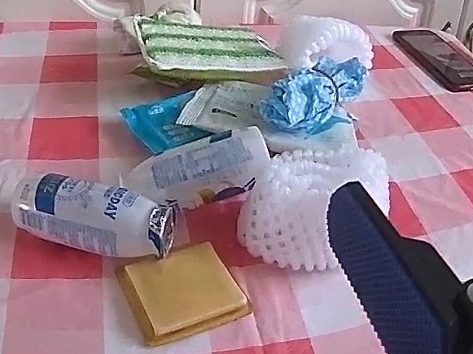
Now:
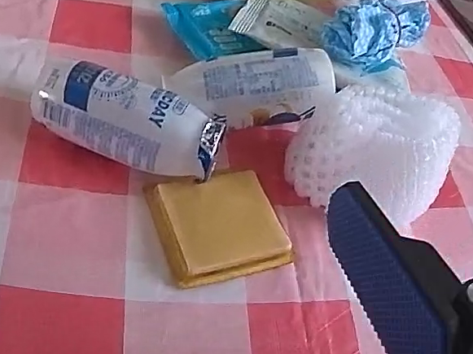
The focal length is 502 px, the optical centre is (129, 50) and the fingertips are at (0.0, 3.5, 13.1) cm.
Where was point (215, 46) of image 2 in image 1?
[169, 140]
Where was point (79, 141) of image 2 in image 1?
[55, 239]
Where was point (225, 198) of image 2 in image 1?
[184, 269]
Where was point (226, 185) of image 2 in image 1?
[185, 258]
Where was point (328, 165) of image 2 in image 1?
[270, 226]
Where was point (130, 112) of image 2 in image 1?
[88, 210]
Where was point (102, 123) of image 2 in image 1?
[67, 222]
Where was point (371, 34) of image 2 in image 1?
[305, 101]
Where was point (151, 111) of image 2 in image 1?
[105, 207]
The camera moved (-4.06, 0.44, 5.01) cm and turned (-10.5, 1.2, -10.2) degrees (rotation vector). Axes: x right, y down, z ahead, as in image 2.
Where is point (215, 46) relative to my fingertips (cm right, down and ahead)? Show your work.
In image 1: (169, 140)
Lens distortion: small
Without the rotation = (169, 140) rotated by (10.5, -1.2, 10.2) degrees = (150, 52)
Shift in x = 150 - 215 = -65 px
Pixels from centre = 150 - 129 = 21 px
Depth = (focal length × move right - pixels from centre × move ahead) / shift = (502 × (-4.06) - 21 × 5.01) / (-65) = (-2038.12 - 105.21) / (-65) = -2143.33 / (-65) = 33.0 cm
Right of the camera = (x - centre x) × depth / focal length = (215 - 129) × 33.0 / 502 = 5.7 cm
Down from the camera = (y - centre y) × depth / focal length = (46 - 50) × 33.0 / 502 = -0.3 cm
Offset = (right, down, depth) - fingertips = (5.7, -0.3, 33.0) - (0.0, 3.5, 13.1) = (5.7, -3.8, 19.9) cm
Between the fingers? no
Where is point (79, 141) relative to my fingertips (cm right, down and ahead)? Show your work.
In image 1: (55, 239)
Lens distortion: too large to triangulate
Depth ≈ 24.8 cm
Right of the camera = (x - centre x) × depth / focal length = (79 - 129) × 24.8 / 502 = -2.5 cm
Down from the camera = (y - centre y) × depth / focal length = (141 - 50) × 24.8 / 502 = 4.5 cm
Offset = (right, down, depth) - fingertips = (-2.5, 4.5, 24.8) - (0.0, 3.5, 13.1) = (-2.5, 1.0, 11.7) cm
Between the fingers? no
